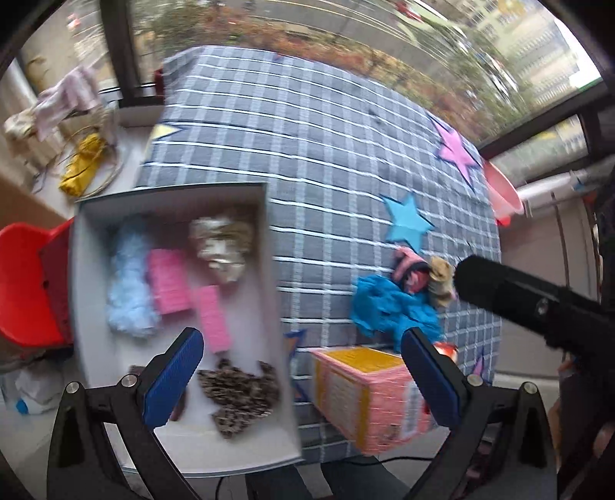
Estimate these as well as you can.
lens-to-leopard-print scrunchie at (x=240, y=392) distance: 23.8 cm
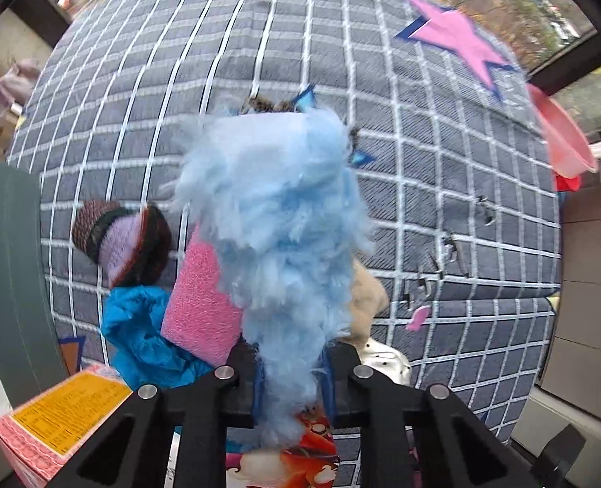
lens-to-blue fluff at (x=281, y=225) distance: 7.3 cm
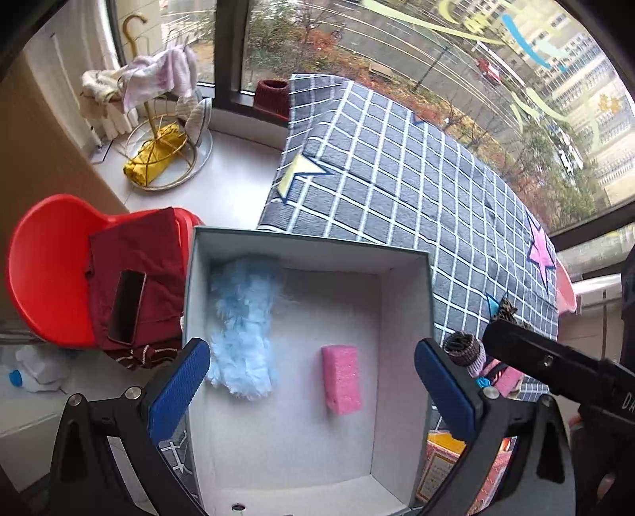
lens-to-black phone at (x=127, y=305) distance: 40.1 cm
